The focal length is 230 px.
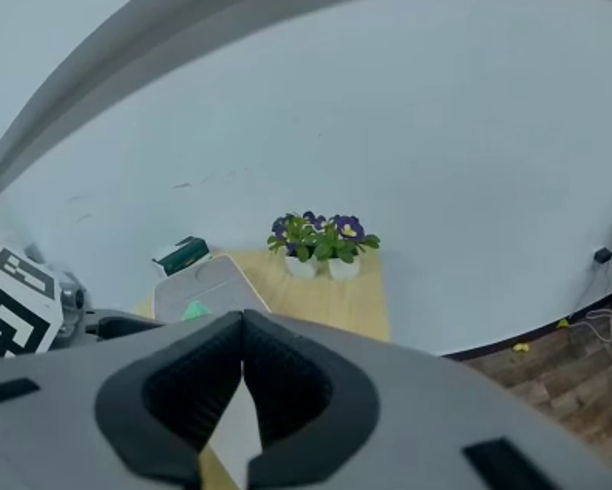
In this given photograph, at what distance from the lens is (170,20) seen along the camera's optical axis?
0.363 m

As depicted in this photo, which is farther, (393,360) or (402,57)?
(402,57)

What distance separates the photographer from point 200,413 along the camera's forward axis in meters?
0.079

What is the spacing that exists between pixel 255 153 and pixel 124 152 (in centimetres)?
47.2

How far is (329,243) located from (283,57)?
1.434 feet

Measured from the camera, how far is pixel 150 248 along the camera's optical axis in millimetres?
784

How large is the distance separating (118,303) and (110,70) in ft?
3.893

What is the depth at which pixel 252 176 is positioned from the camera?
23.86 inches

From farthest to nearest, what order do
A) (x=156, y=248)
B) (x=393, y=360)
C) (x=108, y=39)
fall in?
(x=156, y=248) > (x=108, y=39) > (x=393, y=360)

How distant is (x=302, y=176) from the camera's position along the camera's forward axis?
600 millimetres

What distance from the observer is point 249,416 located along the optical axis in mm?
287

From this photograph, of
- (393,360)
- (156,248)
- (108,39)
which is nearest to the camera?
(393,360)

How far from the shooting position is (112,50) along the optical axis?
36.6cm

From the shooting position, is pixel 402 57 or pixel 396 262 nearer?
pixel 402 57

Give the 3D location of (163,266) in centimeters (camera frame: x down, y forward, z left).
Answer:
(7.2, 56.1, 38.1)

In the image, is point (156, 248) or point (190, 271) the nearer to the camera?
point (190, 271)

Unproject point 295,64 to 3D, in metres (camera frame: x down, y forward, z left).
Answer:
(-0.415, 0.446, 0.003)

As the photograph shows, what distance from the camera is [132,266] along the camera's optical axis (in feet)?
2.819

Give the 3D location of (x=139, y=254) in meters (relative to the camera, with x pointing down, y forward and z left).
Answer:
(0.064, 0.812, 0.675)

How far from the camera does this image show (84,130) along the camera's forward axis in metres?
0.530

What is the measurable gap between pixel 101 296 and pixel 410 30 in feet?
5.824

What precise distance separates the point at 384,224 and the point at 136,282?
105.1 cm

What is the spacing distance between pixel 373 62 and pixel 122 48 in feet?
2.334
